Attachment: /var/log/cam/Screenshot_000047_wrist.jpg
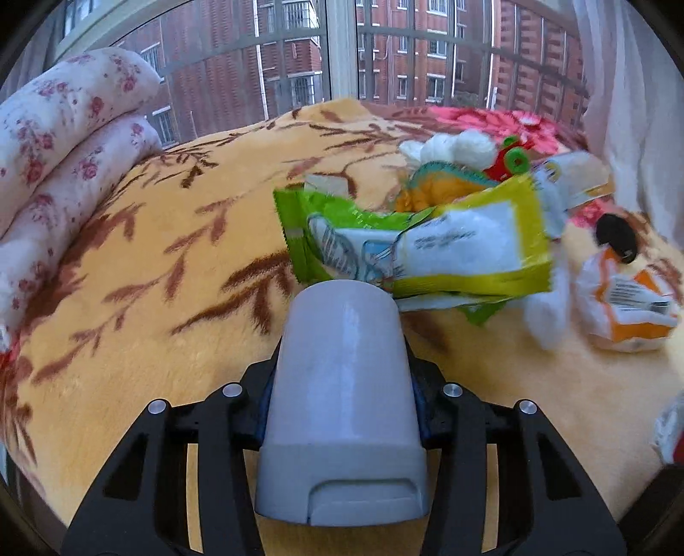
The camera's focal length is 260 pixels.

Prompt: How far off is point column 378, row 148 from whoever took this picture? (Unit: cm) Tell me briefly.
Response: The depth is 33.7 cm.

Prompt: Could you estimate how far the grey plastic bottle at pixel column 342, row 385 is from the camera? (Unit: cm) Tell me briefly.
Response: About 6.3 cm from the camera.

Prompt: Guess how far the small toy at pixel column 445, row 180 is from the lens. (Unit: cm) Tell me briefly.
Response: 17.6 cm from the camera.

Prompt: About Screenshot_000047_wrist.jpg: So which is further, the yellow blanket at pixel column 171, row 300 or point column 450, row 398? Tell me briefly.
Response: The yellow blanket at pixel column 171, row 300 lies farther out.

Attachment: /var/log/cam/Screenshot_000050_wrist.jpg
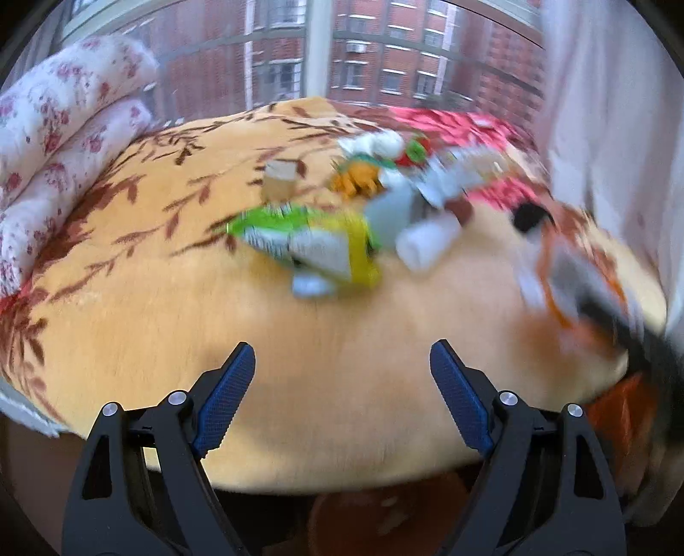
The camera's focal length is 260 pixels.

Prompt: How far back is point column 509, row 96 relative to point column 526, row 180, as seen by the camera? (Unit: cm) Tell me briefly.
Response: Roughly 17.1 cm.

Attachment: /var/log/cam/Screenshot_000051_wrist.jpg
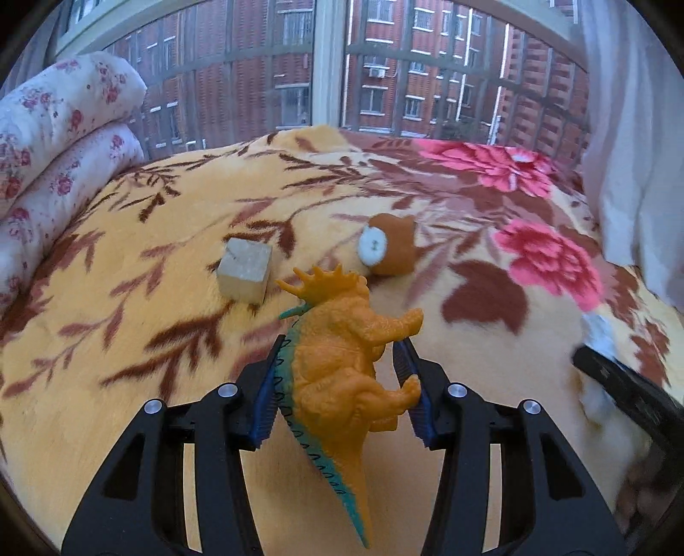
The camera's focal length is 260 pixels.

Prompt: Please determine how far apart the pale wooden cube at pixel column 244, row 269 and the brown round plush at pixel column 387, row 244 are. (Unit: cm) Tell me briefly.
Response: They're about 11.3 cm apart.

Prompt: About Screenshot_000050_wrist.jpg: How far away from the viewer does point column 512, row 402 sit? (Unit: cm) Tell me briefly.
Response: It's roughly 6.5 cm from the lens.

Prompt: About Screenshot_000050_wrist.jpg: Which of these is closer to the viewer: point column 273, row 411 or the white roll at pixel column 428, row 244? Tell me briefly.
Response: Point column 273, row 411.

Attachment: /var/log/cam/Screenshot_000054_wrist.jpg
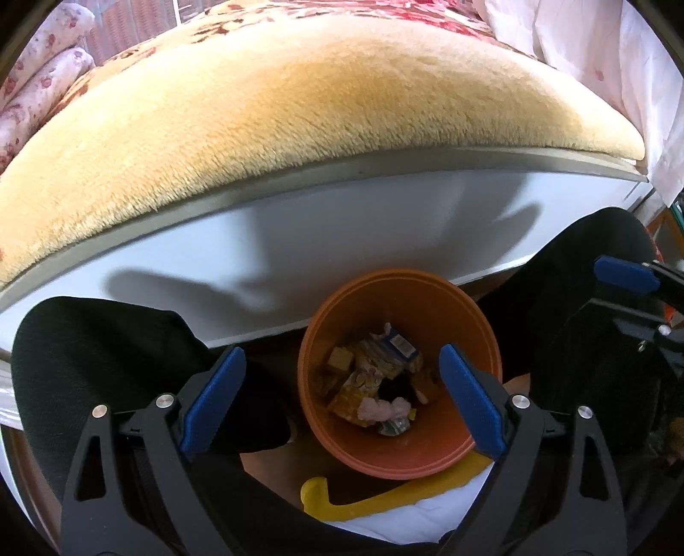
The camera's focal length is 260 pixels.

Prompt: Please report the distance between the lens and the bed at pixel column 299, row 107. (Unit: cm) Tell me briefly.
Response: Estimated at 9.2 cm.

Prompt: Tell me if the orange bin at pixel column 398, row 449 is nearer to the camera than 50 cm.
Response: yes

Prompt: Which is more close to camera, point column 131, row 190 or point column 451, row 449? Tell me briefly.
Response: Point column 131, row 190 is nearer.

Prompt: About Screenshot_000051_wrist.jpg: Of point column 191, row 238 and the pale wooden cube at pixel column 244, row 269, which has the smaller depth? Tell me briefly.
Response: That would be the pale wooden cube at pixel column 244, row 269.

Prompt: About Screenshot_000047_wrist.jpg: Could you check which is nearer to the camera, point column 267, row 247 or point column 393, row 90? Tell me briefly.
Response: Looks like point column 267, row 247.

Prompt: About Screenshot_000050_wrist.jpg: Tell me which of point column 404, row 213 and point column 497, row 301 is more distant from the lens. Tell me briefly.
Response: Looks like point column 404, row 213.

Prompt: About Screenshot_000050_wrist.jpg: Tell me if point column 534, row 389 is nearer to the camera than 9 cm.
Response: no

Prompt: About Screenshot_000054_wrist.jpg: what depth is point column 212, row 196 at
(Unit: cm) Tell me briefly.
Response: I'd estimate 12.0 cm.

